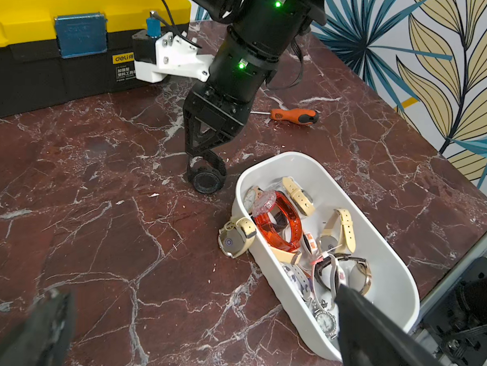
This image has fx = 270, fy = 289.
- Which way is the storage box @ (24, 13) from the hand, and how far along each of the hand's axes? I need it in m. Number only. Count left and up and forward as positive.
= (+0.220, +0.074, +0.306)
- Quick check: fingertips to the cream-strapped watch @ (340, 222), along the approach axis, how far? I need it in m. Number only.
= 0.235
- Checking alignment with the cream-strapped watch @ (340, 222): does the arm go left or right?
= right
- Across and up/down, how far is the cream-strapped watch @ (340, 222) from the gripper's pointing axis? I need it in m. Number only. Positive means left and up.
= (-0.194, -0.176)
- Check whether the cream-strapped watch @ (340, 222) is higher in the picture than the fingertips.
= yes
